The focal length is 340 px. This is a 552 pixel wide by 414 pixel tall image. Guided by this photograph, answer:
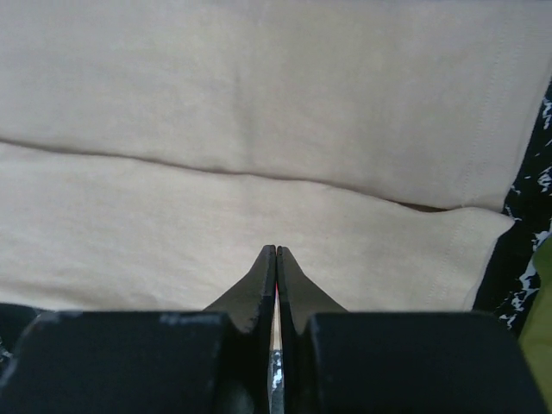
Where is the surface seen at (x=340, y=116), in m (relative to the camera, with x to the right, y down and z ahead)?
(0.034, -0.052, 0.187)

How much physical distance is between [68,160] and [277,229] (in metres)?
0.143

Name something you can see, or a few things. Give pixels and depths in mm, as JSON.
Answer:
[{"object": "flat cloth", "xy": [260, 103], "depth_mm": 190}]

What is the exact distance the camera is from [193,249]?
0.228 meters

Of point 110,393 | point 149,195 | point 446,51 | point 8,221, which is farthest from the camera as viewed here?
point 8,221

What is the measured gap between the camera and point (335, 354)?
3.2cm

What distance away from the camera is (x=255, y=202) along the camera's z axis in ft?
0.688

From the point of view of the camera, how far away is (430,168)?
0.621 ft

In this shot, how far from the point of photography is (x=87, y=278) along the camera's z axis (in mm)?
251

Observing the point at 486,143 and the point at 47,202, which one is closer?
the point at 486,143

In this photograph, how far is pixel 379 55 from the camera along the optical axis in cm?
17.4

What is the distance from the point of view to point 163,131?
7.99 inches

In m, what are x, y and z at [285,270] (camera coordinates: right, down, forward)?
(0.002, 0.020, 0.113)

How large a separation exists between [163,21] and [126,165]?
87 mm

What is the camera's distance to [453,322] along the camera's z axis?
0.034 m

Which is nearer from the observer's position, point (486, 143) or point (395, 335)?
point (395, 335)

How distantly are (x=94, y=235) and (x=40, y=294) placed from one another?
80mm

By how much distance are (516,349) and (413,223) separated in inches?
6.96
